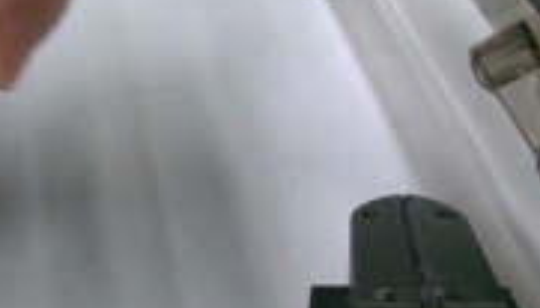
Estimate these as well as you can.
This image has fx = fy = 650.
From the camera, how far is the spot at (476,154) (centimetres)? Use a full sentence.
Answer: In camera coordinates, the spot at (476,154) has a depth of 15.8 cm.
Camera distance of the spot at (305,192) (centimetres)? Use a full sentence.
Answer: In camera coordinates, the spot at (305,192) has a depth of 16.8 cm.
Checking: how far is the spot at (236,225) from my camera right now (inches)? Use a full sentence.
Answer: The distance from the camera to the spot at (236,225) is 6.7 in.
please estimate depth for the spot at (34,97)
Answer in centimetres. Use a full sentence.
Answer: Seen from the camera, the spot at (34,97) lies at a depth of 22.4 cm.
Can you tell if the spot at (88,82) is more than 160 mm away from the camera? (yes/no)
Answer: Yes.
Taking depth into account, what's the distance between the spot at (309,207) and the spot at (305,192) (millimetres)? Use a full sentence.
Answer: A straight line from the spot at (309,207) to the spot at (305,192) would be 5 mm long.
